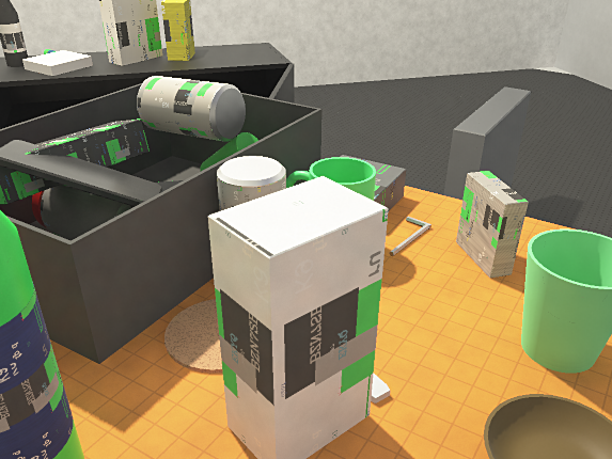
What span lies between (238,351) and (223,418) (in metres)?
0.098

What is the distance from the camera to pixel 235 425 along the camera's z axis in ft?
1.406

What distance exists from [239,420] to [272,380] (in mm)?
83

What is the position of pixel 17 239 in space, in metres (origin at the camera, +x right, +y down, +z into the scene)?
(-0.156, 0.006, 0.322)

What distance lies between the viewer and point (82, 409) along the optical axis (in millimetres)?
458

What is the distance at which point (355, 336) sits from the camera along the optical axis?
0.394m

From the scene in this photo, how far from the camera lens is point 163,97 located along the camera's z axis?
70.5 centimetres

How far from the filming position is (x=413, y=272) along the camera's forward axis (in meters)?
0.628

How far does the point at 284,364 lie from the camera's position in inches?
14.00

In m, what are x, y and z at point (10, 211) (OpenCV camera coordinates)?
(-0.340, -0.020, 0.684)

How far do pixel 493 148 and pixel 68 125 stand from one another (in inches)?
58.46

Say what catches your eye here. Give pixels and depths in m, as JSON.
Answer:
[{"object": "bowl", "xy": [564, 457], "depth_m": 0.412}, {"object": "hex key", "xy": [413, 236], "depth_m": 0.684}, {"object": "box", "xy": [76, 145], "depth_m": 0.616}, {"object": "phone", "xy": [76, 173], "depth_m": 0.567}]

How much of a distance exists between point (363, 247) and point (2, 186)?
1.201 ft

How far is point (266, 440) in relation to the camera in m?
0.393

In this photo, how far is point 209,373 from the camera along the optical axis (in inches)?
19.42
